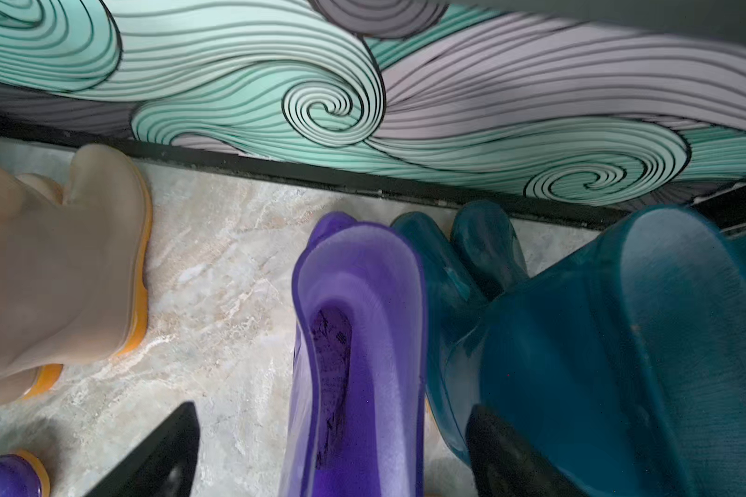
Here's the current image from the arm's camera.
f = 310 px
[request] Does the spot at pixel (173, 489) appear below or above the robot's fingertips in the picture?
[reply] Below
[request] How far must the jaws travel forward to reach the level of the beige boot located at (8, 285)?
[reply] 11.0 cm
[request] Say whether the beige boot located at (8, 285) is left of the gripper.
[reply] Yes
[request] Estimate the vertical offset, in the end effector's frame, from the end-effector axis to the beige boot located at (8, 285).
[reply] Down 2.9 cm
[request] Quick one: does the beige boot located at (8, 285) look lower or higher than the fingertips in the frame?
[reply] Higher
